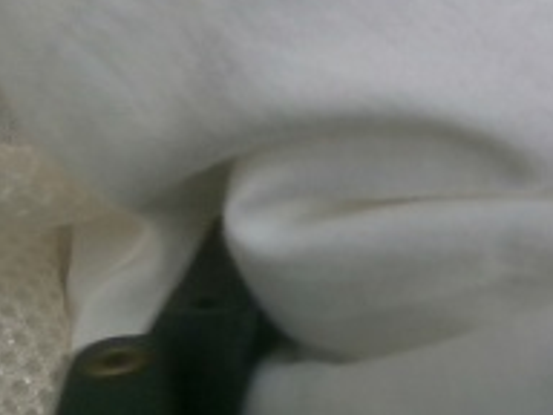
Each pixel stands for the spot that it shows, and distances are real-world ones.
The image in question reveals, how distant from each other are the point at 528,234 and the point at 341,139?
0.026m

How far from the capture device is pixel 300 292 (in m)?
0.078

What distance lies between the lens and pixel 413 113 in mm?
76

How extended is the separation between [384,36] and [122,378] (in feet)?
0.165

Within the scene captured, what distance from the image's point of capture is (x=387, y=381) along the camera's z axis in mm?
72

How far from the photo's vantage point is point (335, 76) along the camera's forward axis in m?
0.078

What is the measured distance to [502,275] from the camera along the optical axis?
72mm

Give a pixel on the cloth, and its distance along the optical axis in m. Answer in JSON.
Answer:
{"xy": [419, 286], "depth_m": 0.074}

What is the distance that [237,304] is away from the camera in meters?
0.080

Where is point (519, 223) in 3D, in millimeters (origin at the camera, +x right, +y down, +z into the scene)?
(29, 2, 72)

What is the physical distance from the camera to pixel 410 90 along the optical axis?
0.248 feet

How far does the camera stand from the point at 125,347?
0.073 meters

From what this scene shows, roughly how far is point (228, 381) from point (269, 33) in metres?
0.043

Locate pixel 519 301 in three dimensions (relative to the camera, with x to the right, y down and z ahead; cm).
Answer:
(2.9, 1.1, 7.2)
